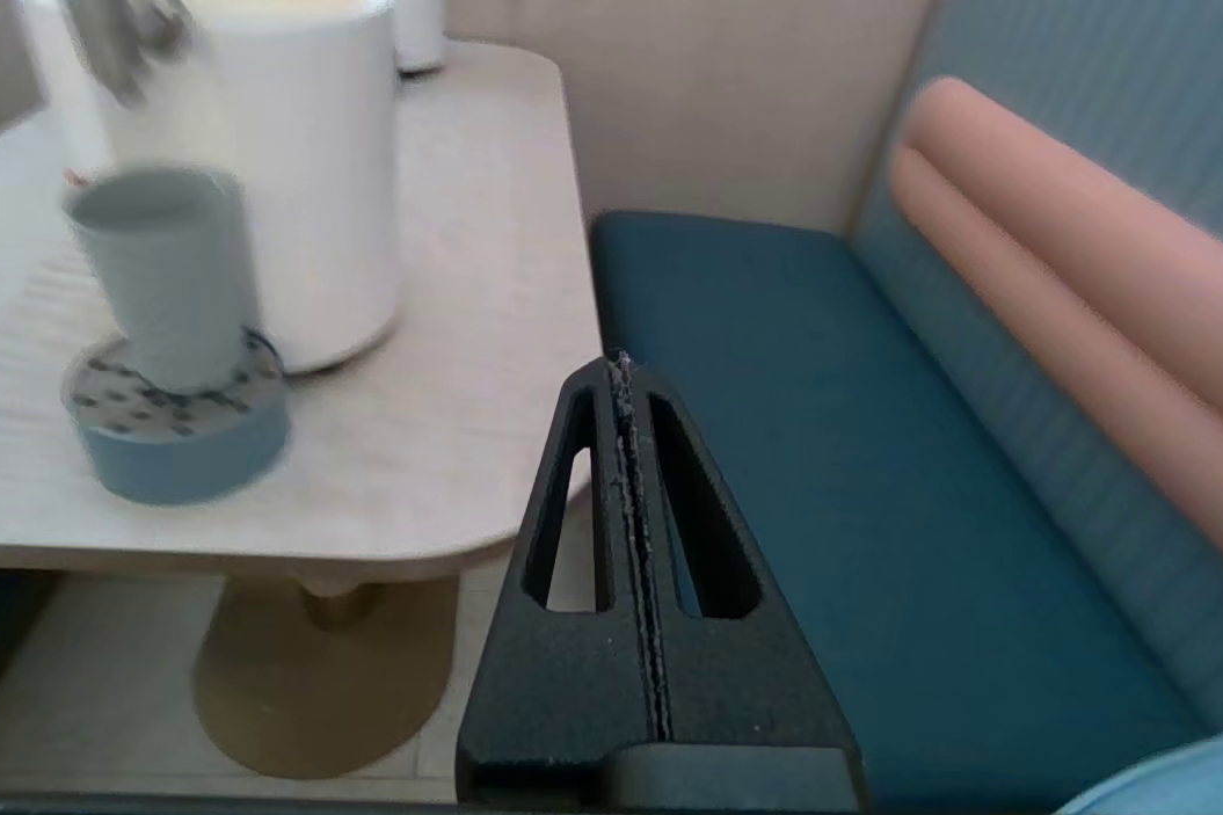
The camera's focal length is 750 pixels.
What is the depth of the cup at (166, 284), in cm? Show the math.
Real span ≈ 12.8 cm
Edge pixels: (147, 168), (184, 393)
Span in pixels = √((184 − 147)² + (393 − 168)²) = 228 px
Distance = focal length × real span / span in pixels = 750 × 12.8 / 228 = 42.1 cm
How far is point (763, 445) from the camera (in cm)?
100.2
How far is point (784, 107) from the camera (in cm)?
141.1
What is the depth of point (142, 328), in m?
0.41
